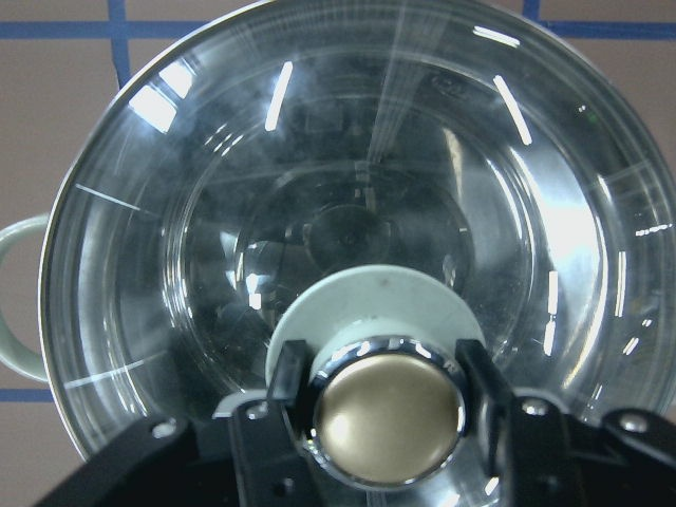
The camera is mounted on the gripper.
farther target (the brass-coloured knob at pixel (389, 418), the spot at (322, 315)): spot at (322, 315)
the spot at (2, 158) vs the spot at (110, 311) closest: spot at (110, 311)
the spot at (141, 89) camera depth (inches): 6.7
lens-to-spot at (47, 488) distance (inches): 14.1
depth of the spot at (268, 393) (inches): 4.9
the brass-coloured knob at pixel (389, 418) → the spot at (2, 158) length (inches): 12.0
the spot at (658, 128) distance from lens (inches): 11.9
